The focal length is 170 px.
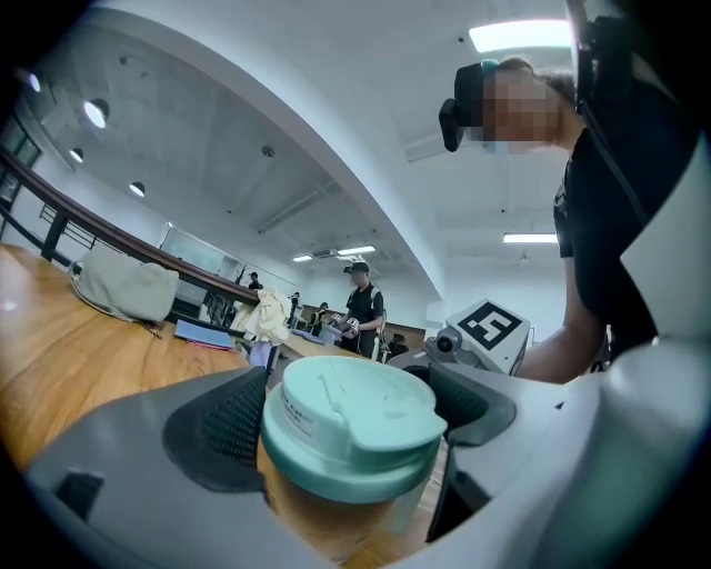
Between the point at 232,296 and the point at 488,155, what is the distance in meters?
3.160

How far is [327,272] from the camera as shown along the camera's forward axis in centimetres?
595.4

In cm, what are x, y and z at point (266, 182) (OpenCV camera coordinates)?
(-188.2, -224.4, 310.4)

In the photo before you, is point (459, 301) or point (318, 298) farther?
point (318, 298)

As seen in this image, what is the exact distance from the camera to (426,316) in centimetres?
379.8

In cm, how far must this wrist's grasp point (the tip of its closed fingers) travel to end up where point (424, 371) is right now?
9.3

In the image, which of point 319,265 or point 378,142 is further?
point 319,265

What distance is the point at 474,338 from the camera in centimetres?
14.4

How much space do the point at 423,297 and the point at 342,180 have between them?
3534 mm

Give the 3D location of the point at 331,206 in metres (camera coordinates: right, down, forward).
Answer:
(-0.451, -1.730, 3.450)

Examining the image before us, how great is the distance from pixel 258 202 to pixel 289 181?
4.849 ft

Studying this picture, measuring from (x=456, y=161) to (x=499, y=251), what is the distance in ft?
7.744

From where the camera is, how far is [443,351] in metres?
0.162

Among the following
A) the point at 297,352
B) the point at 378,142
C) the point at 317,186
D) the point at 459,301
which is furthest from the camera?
the point at 459,301

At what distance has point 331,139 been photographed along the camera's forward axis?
105.1 cm

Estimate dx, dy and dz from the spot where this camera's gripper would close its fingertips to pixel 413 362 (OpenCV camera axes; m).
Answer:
(0.061, 0.034, 0.063)

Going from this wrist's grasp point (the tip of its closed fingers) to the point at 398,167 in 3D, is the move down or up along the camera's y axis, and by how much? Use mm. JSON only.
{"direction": "up", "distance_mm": 1588}

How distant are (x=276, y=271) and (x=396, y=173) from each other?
511.9cm

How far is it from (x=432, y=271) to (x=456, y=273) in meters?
1.295

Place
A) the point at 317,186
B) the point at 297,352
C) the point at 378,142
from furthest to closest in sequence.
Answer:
the point at 317,186 → the point at 378,142 → the point at 297,352

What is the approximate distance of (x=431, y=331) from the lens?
3638 mm

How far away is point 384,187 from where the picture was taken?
162.8cm

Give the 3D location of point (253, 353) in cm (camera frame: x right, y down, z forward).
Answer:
(-52.0, 36.4, 78.0)

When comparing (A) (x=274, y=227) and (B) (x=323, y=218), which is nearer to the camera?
(B) (x=323, y=218)

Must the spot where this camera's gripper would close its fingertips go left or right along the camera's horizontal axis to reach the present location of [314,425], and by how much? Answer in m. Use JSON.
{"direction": "left", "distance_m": 0.021}

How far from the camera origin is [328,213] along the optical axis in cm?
372.8

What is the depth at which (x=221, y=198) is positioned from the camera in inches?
148.92
